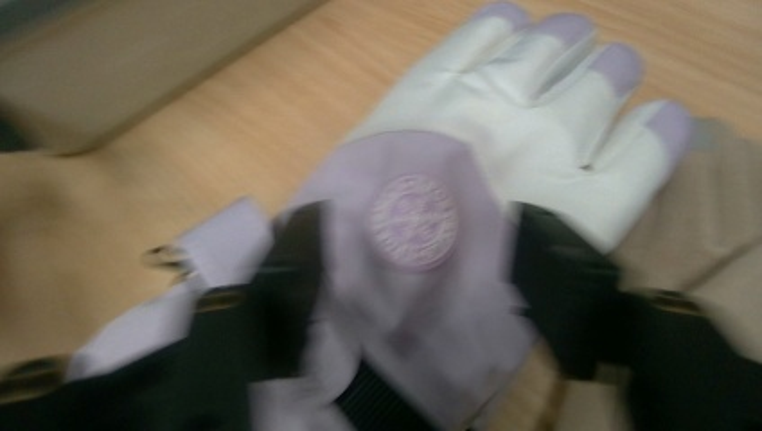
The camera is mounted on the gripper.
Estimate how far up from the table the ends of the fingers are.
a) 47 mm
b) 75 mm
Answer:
b)
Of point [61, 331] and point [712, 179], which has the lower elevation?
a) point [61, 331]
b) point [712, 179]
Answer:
a)
